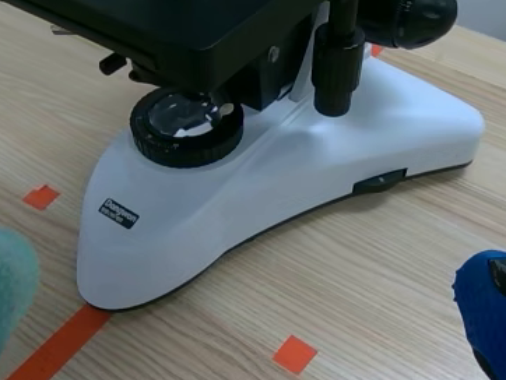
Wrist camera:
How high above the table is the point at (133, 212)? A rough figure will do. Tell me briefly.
Its height is 6 centimetres.

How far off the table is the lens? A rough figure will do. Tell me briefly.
The camera is at 28 centimetres.

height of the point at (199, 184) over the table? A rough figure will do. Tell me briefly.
It's 7 centimetres up.

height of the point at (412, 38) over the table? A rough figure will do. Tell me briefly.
It's 11 centimetres up.

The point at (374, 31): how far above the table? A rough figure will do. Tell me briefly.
Its height is 11 centimetres.

